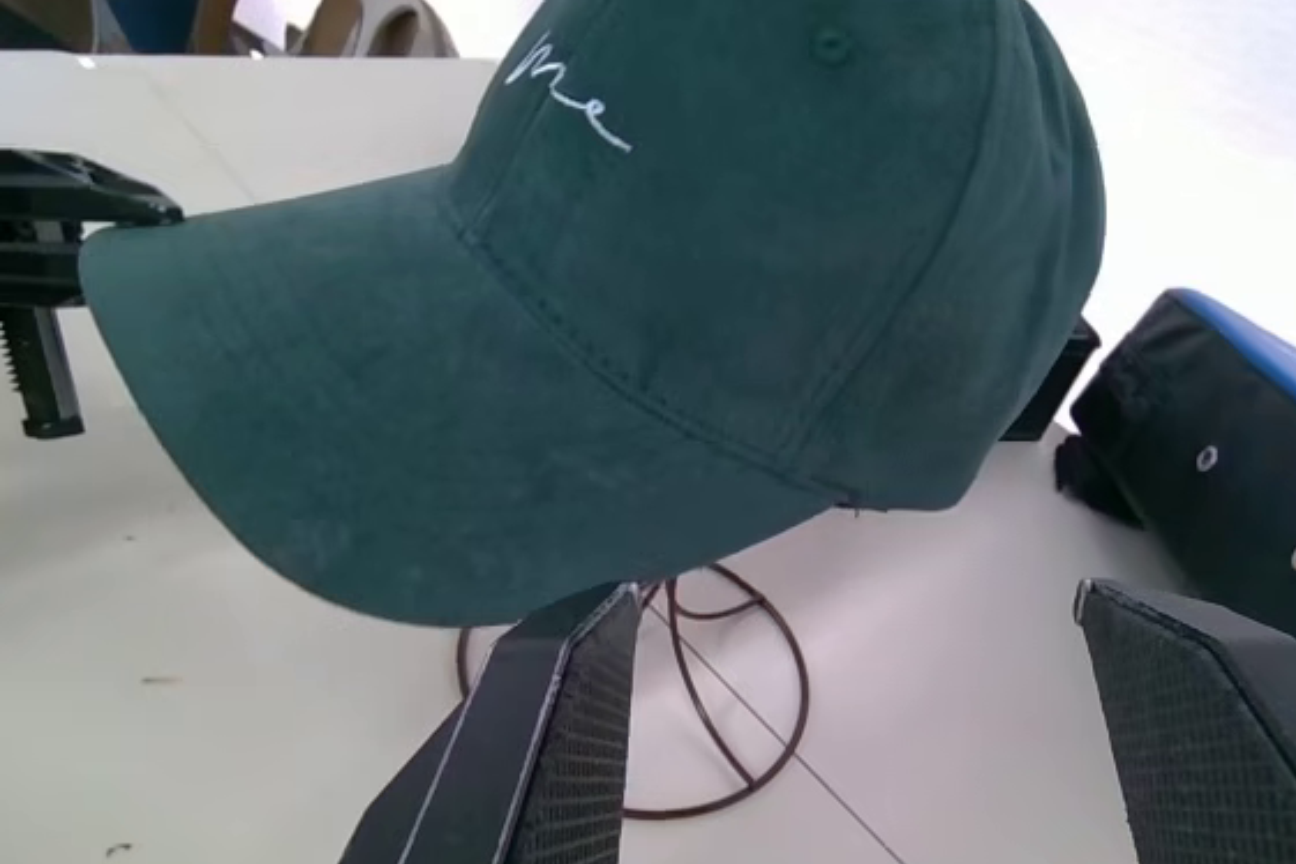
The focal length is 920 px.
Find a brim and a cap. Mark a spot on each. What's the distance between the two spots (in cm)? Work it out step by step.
Brim: at (336, 368), depth ≈ 20.6 cm
Cap: at (747, 264), depth ≈ 20.1 cm
Difference in the image plane ≈ 9.5 cm
Depth difference = 20.6 − 20.1 = 0.5 cm
Distance = √(difference in the image plane² + depth difference²) = √(9.5² + 0.5²) = 9.5 cm
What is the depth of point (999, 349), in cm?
22.5
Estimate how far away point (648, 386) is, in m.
0.213
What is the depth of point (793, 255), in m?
0.200
